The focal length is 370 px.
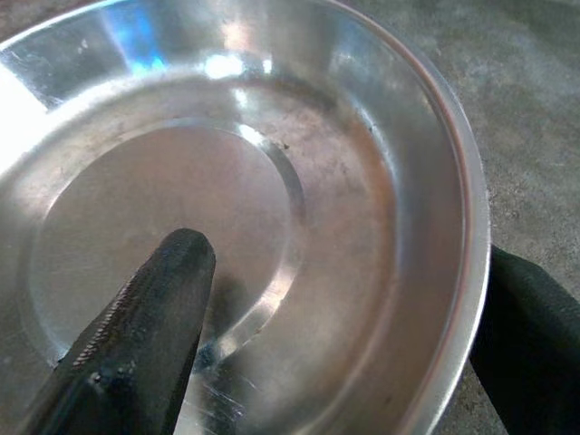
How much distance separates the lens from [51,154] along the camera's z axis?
0.494ft

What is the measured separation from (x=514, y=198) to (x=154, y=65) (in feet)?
0.49

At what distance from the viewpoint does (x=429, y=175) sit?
0.10 m

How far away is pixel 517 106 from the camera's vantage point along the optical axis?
14.1 cm

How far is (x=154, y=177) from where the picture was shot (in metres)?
0.14

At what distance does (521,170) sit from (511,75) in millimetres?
49

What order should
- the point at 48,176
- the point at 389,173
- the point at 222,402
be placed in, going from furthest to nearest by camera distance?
the point at 48,176, the point at 389,173, the point at 222,402

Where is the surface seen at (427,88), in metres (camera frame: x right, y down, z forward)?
(0.038, -0.034, 0.099)

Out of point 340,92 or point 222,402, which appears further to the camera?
point 340,92

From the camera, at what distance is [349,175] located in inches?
5.01

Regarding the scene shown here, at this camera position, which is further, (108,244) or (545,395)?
(108,244)

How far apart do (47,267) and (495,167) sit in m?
0.16

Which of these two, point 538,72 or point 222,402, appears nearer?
point 222,402

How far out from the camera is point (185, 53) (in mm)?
153

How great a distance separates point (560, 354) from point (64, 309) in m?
0.13

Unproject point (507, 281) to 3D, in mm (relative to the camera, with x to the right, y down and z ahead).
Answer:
(43, 13, 72)

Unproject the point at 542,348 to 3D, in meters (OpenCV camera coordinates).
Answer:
(0.045, 0.024, 0.064)

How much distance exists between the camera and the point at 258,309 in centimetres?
11.0

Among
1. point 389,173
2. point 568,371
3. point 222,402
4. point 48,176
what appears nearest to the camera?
point 568,371

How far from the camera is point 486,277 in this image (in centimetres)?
7.1

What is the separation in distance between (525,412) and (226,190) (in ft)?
0.34

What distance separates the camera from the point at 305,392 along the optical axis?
94 millimetres

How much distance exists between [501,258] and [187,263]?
68 millimetres
